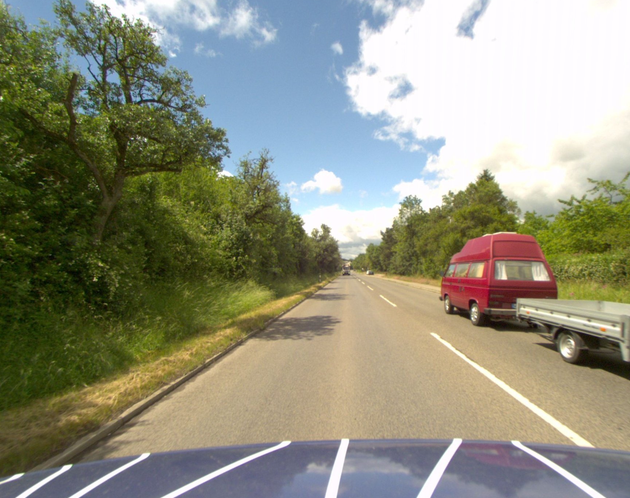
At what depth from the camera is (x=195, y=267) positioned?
15692mm

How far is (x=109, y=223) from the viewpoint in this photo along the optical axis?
32.0 ft

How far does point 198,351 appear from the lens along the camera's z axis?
251 inches

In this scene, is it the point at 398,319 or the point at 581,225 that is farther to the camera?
the point at 581,225

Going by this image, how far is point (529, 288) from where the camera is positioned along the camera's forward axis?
6569mm

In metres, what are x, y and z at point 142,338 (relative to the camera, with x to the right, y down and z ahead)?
(-3.74, 2.00, 7.59)

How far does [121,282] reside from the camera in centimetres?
922

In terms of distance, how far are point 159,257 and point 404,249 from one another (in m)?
48.2

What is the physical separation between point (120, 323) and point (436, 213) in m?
46.2

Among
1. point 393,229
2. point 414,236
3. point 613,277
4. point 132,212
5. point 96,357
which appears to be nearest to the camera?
point 96,357

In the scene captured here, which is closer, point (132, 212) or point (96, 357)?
point (96, 357)

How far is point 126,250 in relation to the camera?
1027 centimetres

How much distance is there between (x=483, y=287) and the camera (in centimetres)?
792

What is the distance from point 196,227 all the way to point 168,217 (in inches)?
123

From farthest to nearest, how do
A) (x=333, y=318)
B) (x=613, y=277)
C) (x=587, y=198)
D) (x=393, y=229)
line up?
(x=393, y=229), (x=587, y=198), (x=613, y=277), (x=333, y=318)

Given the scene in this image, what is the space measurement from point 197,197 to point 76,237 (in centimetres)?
1310

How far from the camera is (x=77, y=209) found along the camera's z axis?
8436mm

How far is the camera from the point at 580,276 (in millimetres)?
6520

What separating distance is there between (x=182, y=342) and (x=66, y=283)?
283 centimetres

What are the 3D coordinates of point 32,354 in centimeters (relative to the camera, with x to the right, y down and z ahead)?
(-532, 205, 676)

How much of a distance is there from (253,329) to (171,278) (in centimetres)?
547

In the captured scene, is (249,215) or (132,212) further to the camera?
(249,215)

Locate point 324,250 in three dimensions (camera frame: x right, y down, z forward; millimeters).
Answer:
(2228, 410, 65320)
